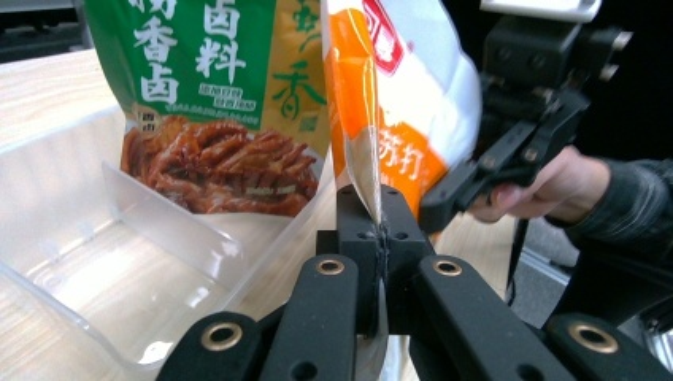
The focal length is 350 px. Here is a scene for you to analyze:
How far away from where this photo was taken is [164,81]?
21.7 cm

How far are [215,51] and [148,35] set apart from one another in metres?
0.037

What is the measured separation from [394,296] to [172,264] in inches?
9.15

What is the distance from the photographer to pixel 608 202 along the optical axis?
0.904 feet

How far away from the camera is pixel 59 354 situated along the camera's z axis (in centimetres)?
20.3

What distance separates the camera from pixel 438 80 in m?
0.166

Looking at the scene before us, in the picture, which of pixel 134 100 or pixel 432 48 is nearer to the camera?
pixel 432 48

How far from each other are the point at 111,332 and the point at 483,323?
0.244 metres

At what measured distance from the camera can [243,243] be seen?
297 mm

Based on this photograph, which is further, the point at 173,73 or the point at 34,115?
the point at 34,115

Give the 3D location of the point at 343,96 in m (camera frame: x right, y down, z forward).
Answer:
(0.002, -0.027, 0.097)

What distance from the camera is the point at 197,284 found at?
0.257 meters

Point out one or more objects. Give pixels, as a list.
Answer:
- clear plastic tray (70,238)

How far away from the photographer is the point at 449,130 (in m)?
0.181

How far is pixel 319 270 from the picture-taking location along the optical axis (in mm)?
70

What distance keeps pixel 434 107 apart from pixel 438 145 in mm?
20

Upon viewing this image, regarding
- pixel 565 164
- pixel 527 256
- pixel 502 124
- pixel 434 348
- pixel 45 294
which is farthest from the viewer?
pixel 527 256

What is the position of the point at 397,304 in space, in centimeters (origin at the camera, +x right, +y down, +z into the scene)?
(1.4, 2.7, 8.2)
